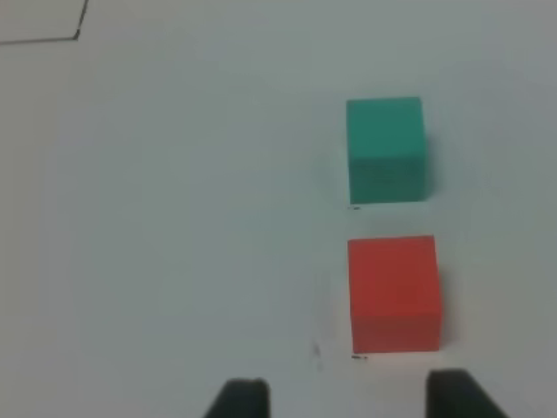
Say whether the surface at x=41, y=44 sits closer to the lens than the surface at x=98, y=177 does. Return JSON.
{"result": false}
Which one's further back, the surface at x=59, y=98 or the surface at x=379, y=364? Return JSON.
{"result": "surface at x=59, y=98"}
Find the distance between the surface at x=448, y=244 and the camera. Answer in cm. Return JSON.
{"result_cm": 40.7}
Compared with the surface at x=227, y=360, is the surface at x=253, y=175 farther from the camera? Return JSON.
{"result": true}
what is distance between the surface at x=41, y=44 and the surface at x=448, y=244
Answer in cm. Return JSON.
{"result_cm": 29.1}
